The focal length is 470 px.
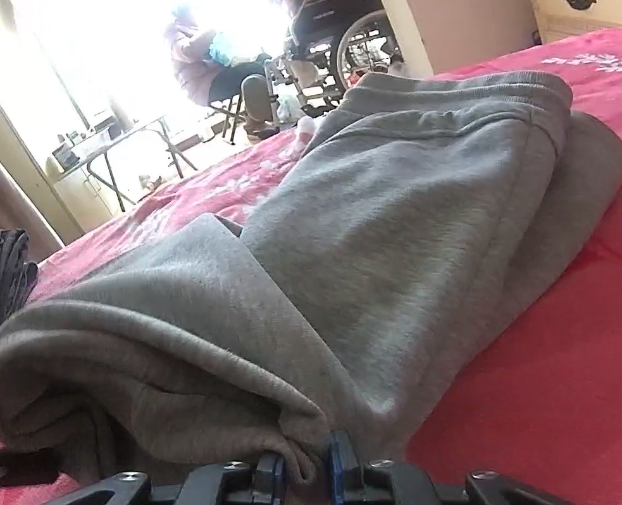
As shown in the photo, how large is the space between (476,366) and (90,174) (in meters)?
2.212

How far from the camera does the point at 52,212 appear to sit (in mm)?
1764

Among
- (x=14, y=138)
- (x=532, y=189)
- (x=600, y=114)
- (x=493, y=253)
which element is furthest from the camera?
(x=14, y=138)

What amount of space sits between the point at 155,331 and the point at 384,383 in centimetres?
7.5

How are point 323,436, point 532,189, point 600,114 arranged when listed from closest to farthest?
point 323,436
point 532,189
point 600,114

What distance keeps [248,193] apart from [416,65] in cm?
136.2

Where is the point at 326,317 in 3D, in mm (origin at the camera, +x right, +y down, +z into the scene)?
(6, 25, 180)

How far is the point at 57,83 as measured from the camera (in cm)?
213.6

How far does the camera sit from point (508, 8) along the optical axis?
135.3cm

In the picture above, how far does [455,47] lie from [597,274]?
4.798 feet

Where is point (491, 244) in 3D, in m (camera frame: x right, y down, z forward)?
(0.078, -0.005, 0.195)

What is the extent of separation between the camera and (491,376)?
199 mm

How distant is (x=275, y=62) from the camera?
2.092 m

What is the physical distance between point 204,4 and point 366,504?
2.997 m

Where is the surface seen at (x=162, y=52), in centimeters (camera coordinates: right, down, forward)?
(-86.0, -121.6, 252.1)

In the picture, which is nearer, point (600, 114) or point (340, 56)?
point (600, 114)

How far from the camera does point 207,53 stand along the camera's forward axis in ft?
8.087

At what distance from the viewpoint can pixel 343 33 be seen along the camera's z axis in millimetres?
1811

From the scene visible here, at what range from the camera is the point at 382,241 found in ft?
0.647

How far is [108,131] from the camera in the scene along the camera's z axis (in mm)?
1847

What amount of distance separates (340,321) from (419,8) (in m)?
1.522

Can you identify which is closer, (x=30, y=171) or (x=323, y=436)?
(x=323, y=436)
